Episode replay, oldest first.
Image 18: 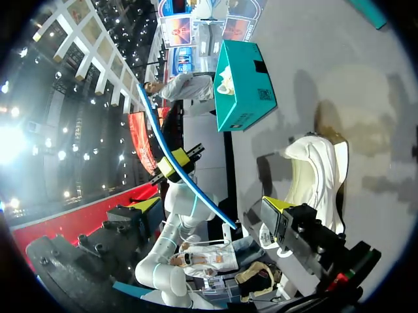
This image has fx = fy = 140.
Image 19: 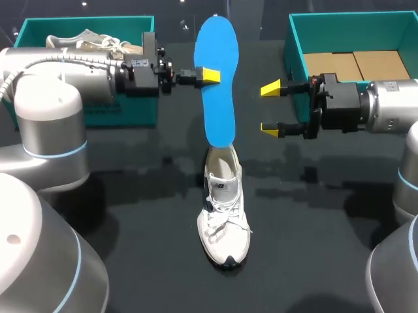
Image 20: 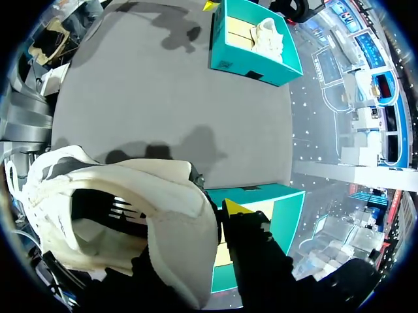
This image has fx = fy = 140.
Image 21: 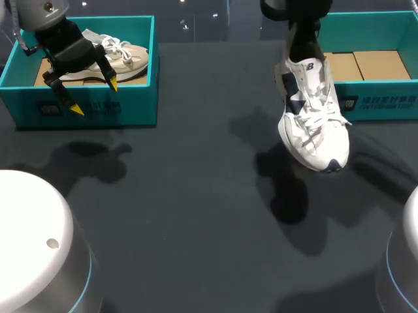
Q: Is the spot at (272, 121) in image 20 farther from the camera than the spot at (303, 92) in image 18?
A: yes
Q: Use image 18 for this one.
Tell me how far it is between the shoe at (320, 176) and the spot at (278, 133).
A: 27.3 cm
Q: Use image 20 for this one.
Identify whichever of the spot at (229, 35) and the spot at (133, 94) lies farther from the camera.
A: the spot at (229, 35)
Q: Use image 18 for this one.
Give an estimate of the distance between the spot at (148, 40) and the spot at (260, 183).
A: 911.1 cm
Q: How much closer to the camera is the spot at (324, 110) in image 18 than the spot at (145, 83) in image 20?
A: 14.9 cm
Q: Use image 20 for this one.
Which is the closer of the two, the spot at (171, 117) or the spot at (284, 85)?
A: the spot at (171, 117)
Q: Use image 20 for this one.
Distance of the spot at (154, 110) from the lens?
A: 36.9 cm
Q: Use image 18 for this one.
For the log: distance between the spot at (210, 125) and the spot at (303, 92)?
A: 255.1 cm
